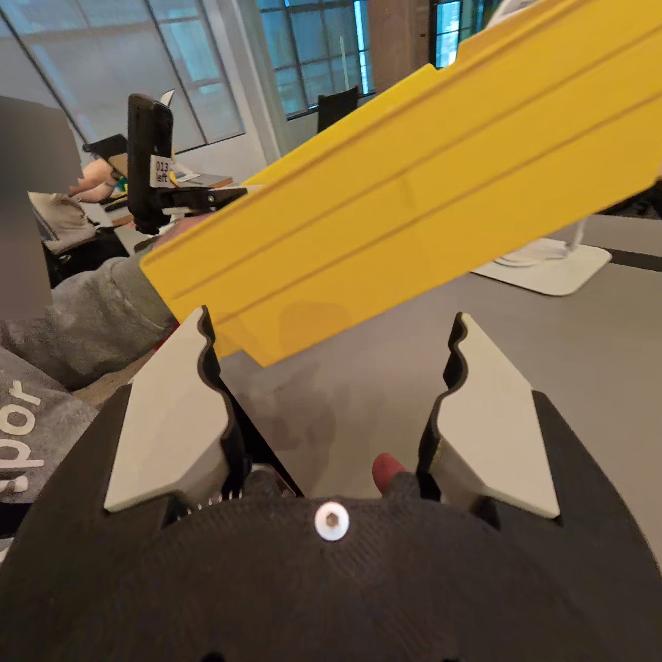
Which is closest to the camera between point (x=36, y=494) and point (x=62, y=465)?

point (x=62, y=465)

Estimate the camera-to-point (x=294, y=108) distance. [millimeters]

4935 millimeters

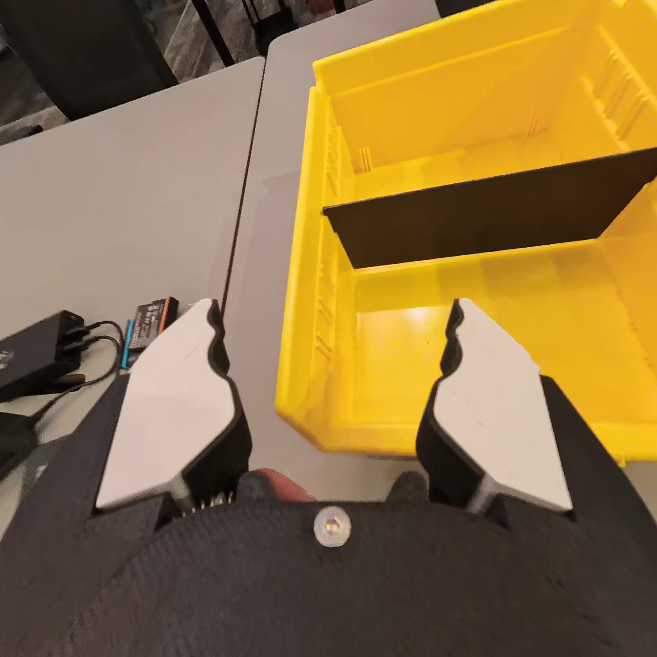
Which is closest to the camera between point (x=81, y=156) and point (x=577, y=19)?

point (x=577, y=19)

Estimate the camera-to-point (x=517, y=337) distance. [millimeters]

205 millimeters

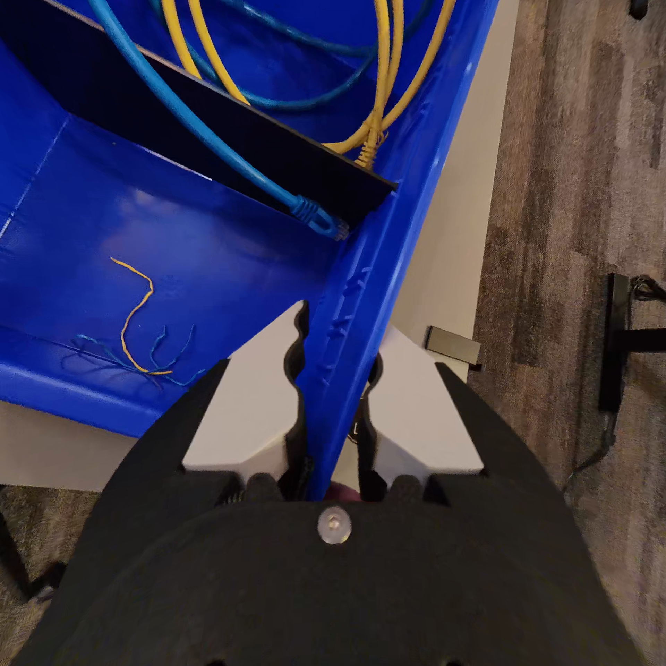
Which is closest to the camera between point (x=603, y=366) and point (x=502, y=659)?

point (x=502, y=659)

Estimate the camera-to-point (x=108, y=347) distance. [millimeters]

167 millimeters

